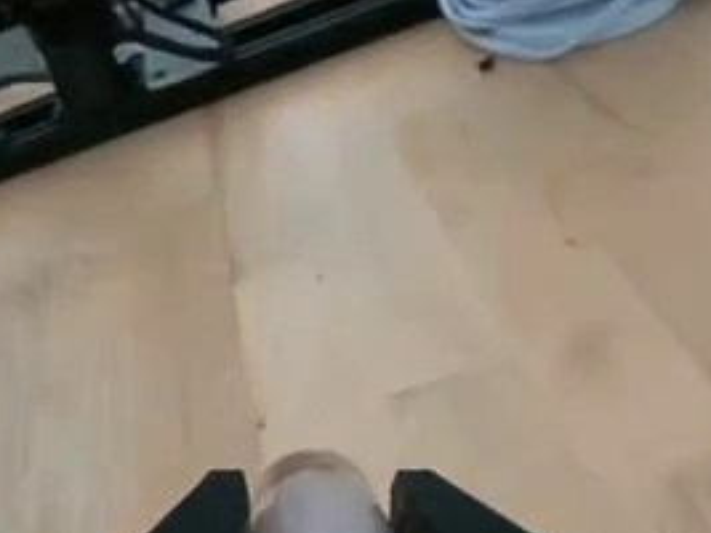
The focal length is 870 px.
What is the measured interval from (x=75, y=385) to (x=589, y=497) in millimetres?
214

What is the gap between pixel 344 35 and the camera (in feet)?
1.831

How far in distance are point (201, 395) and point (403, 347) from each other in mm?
80

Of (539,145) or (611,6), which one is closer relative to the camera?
(539,145)

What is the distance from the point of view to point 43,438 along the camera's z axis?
0.332 m

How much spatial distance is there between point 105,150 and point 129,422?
26.8 centimetres

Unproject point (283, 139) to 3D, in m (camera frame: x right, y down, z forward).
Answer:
(-0.042, -0.070, 0.488)

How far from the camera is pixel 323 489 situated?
0.100 meters

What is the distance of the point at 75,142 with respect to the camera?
552 mm

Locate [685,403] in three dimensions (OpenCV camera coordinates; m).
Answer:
(0.098, 0.042, 0.272)

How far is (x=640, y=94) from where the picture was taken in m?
0.426

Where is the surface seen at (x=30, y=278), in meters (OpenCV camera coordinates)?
(-0.172, 0.006, 0.439)

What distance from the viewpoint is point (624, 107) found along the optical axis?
41.9 cm

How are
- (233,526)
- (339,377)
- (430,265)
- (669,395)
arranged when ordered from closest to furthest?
(233,526)
(669,395)
(339,377)
(430,265)

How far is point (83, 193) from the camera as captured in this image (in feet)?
1.656

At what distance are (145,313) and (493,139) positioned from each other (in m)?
0.184

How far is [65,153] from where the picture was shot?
1.819 feet

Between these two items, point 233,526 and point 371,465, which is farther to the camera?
point 371,465

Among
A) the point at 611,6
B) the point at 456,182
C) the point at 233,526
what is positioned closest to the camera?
the point at 233,526

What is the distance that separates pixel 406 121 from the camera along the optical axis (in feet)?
1.536

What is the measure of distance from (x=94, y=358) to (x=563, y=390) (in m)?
0.197

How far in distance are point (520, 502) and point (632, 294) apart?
3.82 inches

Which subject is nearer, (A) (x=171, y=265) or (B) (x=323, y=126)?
(A) (x=171, y=265)
